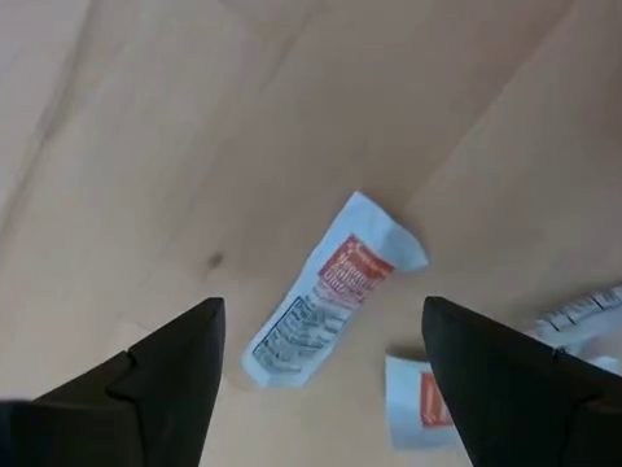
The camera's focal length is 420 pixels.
Q1. What is the range offset of the white packet at pixel <331, 311> behind the point at <503, 422> (mm)?
A1. 53

Q2. How much deeper does the point at <30, 205> sit in the image than the point at <454, 306> (mm)?
A2. 26

Q3. If I'm looking through this camera, how far away is the point at <134, 49> (mm)?
A3. 109

Q4. Work out whether the point at <372, 104> or the point at <140, 278> is the more distant one.
A4. point at <140, 278>

Q5. Straight-line distance, the white packet at pixel <331, 311> to the point at <503, 422> (mm)?
A5. 61

Q6. distance from camera to the point at <302, 218> (mm)?
A6. 121

